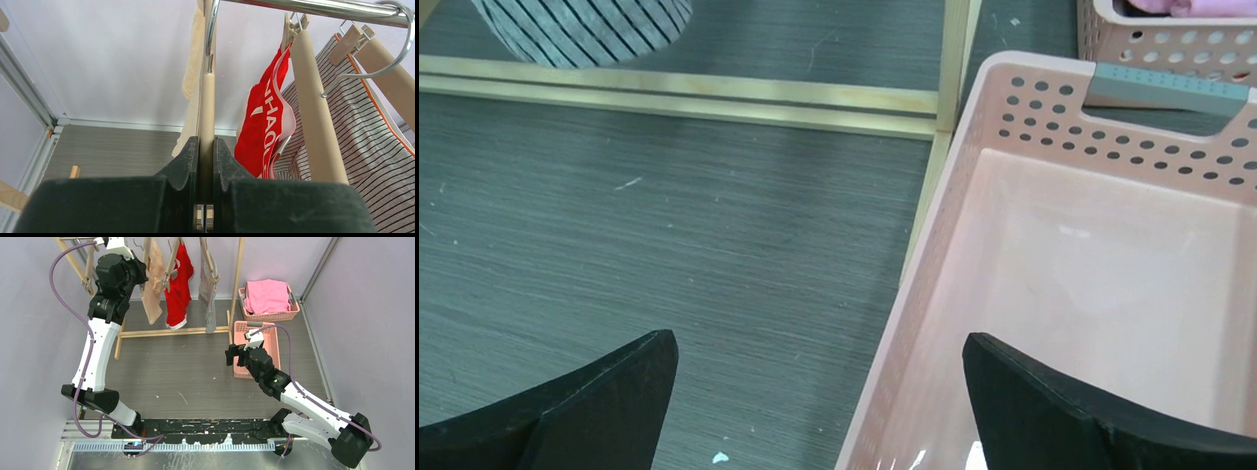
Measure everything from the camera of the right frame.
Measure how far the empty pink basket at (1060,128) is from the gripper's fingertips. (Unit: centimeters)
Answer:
27.4 centimeters
